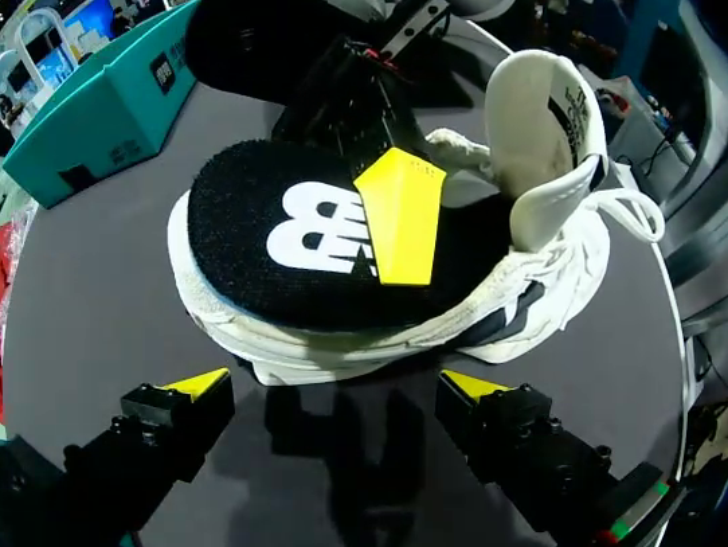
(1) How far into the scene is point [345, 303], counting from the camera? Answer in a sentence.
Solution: Seen from the camera, point [345, 303] lies at a depth of 75 millimeters.
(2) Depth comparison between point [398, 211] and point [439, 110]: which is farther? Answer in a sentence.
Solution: In this photo, of point [398, 211] and point [439, 110], the more distant one is point [439, 110].
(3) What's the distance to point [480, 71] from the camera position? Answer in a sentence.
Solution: As far as I can tell, point [480, 71] is 341 millimeters from the camera.
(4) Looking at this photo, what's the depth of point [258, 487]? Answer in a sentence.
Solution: Relative to the camera, point [258, 487] sits at a depth of 142 millimeters.
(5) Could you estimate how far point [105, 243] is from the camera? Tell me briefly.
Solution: The camera sees point [105, 243] at a depth of 215 millimeters.
